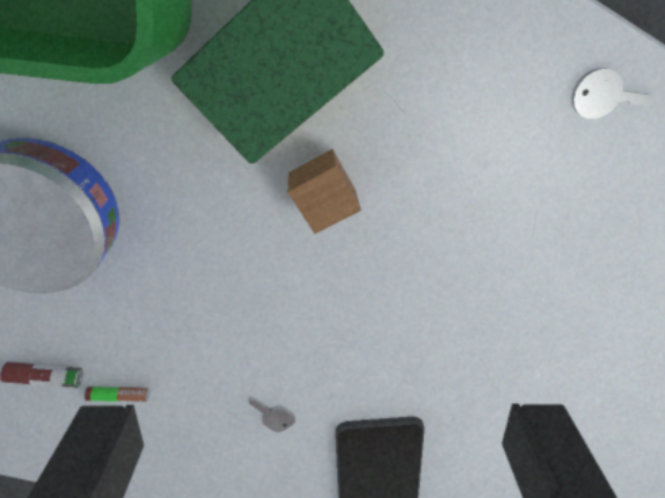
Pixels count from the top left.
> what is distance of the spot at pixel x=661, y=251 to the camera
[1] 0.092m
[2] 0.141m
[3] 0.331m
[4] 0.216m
[3] 0.331m
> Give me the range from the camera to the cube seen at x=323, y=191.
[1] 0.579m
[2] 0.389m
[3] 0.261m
[3] 0.261m
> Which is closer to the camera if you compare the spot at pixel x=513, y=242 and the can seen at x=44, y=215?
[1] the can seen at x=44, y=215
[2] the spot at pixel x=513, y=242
[1] the can seen at x=44, y=215
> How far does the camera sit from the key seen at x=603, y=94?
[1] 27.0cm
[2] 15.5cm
[1] 27.0cm
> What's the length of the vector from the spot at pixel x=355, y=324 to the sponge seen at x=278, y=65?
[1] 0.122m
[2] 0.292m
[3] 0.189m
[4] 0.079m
[3] 0.189m
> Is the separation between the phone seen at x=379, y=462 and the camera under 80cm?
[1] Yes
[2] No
[1] Yes
